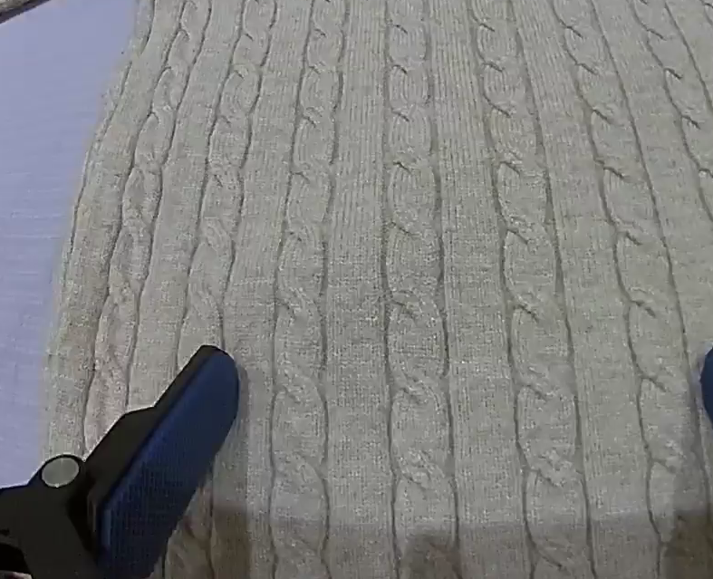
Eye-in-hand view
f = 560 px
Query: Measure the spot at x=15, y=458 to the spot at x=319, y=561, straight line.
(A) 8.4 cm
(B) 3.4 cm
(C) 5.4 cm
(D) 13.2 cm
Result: A
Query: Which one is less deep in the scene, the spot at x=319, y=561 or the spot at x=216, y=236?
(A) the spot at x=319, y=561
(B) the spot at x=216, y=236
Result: A
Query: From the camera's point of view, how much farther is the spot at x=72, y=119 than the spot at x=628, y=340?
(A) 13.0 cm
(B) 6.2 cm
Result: B
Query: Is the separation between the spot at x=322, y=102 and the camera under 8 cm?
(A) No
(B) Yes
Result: A
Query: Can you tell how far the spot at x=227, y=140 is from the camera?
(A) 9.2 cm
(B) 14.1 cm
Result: B
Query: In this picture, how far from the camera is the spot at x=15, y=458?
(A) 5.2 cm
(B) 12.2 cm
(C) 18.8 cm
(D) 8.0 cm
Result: B
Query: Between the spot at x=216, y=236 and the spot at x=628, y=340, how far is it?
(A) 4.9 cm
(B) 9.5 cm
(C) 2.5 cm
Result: B
